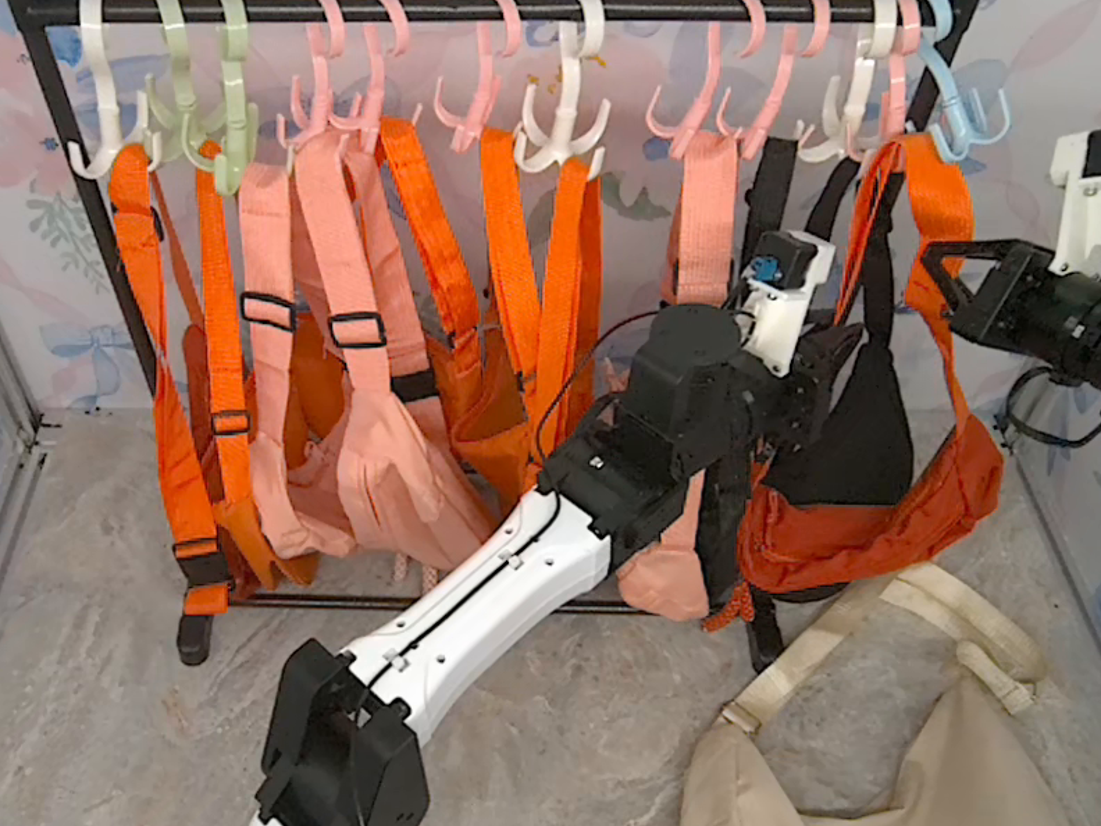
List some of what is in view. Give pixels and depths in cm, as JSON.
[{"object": "white plastic hook left end", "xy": [118, 150], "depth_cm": 75.6}, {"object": "green plastic hook", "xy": [210, 124], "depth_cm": 77.8}, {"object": "white plastic hook", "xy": [584, 25], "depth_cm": 66.8}]
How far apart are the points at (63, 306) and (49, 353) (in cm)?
7.4
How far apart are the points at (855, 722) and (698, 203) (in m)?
0.523
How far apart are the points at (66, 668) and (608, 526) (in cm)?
62.7
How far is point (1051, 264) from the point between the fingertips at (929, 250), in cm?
10.5
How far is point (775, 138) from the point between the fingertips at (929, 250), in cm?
13.9
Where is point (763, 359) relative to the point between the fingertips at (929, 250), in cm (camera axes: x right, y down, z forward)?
-13.0, 8.4, -3.5
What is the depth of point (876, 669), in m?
1.028
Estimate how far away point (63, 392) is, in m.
1.254
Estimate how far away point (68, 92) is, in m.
0.727
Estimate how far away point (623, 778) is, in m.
0.953
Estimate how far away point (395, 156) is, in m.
0.766
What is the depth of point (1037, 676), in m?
0.997
